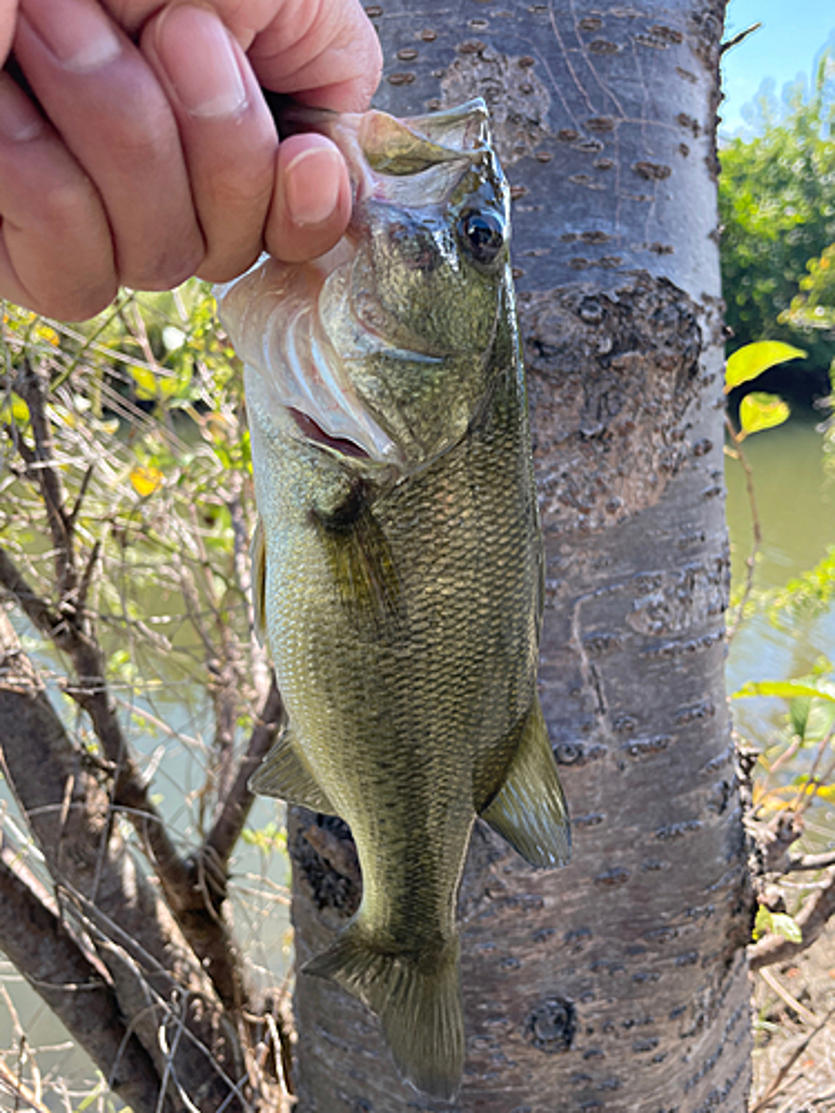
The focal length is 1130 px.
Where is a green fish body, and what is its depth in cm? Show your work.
Location: (406, 557)
Endpoints: (386, 116), (426, 1091)
Span in the image = sqrt((426 - 386)**2 + (1091 - 116)**2) = 976 px
Physical span ~ 23.5 cm
Depth = focal length * physical span / span in the image = 1130 * 23.5 / 976 = 27.2 cm
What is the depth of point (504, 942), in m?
0.338
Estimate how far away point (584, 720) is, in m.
0.342
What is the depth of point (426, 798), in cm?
28.5
